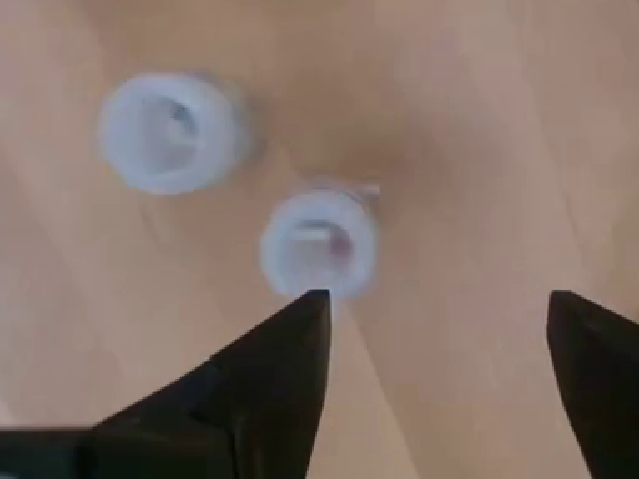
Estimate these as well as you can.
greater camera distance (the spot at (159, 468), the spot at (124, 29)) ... The spot at (124, 29).
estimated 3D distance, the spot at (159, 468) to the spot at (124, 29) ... 188 mm.
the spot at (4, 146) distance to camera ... 211 mm.
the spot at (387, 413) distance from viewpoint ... 224 mm.
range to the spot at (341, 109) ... 199 mm.
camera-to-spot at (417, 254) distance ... 209 mm.
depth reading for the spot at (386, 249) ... 209 mm.
